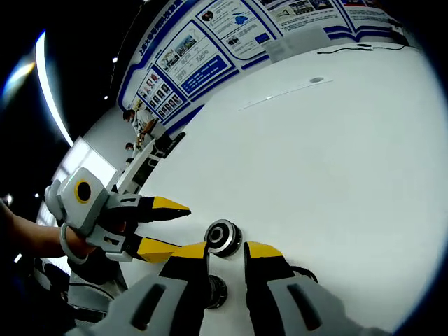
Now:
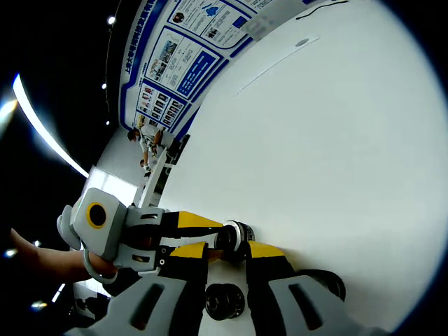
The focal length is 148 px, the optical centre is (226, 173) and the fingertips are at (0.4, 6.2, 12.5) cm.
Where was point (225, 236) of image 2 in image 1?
[216, 234]
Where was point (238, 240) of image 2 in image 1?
[230, 238]
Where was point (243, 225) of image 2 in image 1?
[235, 226]
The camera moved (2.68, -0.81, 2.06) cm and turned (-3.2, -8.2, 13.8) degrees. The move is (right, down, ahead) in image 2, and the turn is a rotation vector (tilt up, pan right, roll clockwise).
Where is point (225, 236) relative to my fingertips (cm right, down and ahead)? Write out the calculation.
In image 1: (216, 234)
Lens distortion: small
Corrected for the turn = (216, 234) rotated by (3.2, 8.2, -13.8) degrees = (251, 223)
Parallax in x = 251 - 225 = 26 px
Pixels from centre = 251 - 226 = 25 px
Depth = (focal length × move right - pixels from centre × move ahead) / parallax = (148 × 2.68 - 25 × 2.06) / 26 = (396.64 - 51.5) / 26 = 345.14 / 26 = 13.3 cm
Right of the camera ≈ -0.2 cm
Down from the camera ≈ 6.1 cm
Offset = (right, down, depth) - fingertips = (-0.2, 6.1, 13.3) - (0.4, 6.2, 12.5) = (-0.6, -0.1, 0.8) cm
If I closed now, would that point be between the fingertips? maybe
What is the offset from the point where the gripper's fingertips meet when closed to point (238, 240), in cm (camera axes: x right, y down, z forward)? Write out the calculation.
In image 1: (230, 238)
Lens distortion: small
Corrected for the turn = (230, 238) rotated by (3.2, 8.2, -13.8) degrees = (265, 224)
Parallax in x = 265 - 238 = 27 px
Pixels from centre = 265 - 226 = 39 px
Depth = (focal length × move right - pixels from centre × move ahead) / parallax = (148 × 2.68 - 39 × 2.06) / 27 = (396.64 - 80.34) / 27 = 316.3 / 27 = 11.7 cm
Right of the camera ≈ 1.0 cm
Down from the camera ≈ 5.7 cm
Offset = (right, down, depth) - fingertips = (1.0, 5.7, 11.7) - (0.4, 6.2, 12.5) = (0.6, -0.5, -0.8) cm
If I closed now, would that point be between the fingertips? yes
